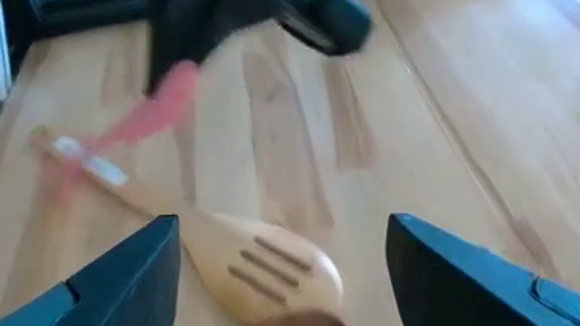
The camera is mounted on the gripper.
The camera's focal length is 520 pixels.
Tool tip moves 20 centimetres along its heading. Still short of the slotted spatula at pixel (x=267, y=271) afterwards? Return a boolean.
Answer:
false
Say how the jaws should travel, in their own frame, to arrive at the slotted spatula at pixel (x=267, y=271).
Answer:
0.1 centimetres right, then 11.1 centimetres down, then 15.8 centimetres forward
